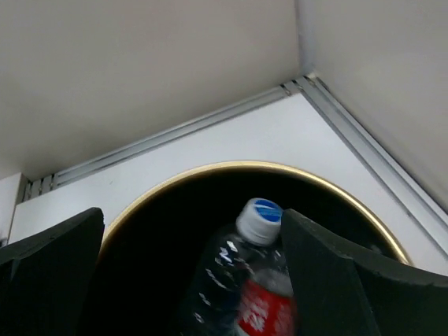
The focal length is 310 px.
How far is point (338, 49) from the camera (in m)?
0.585
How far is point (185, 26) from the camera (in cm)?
60.5
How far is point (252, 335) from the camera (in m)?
0.288
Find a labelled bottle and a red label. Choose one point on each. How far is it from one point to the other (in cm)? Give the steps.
Labelled bottle: at (214, 272), depth: about 29.7 cm
Red label: at (267, 312), depth: about 28.3 cm
Difference in the image plane: about 5.8 cm
Depth difference = 29.7 - 28.3 = 1.4 cm
Distance = sqrt(difference in the image plane^2 + depth difference^2) = sqrt(5.8^2 + 1.4^2) = 6.0 cm
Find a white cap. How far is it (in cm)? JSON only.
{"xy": [260, 219], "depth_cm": 26.9}
